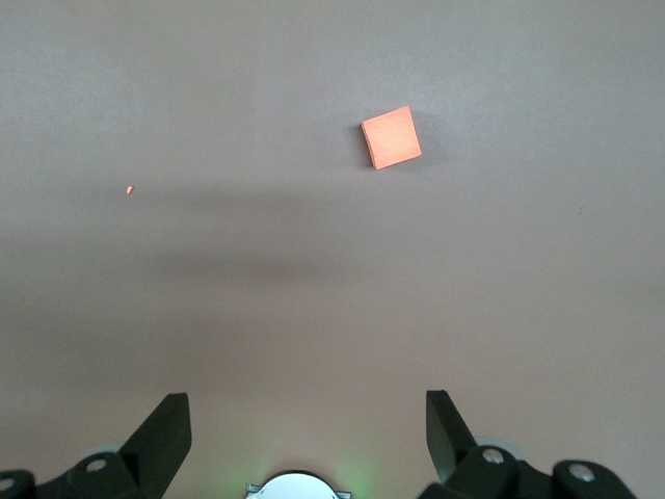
Q: left or right of the jaws: the orange block
Answer in JSON.
A: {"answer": "right"}
Q: Would moving the gripper 10 in in its pointing direction leave it still before the orange block? Answer in JSON.
A: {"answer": true}
Q: I'd like to know the vertical offset, gripper frame, from my fingers' line to the orange block. Use inches. Answer in JSON. Positive means up.
A: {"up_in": 6.4}
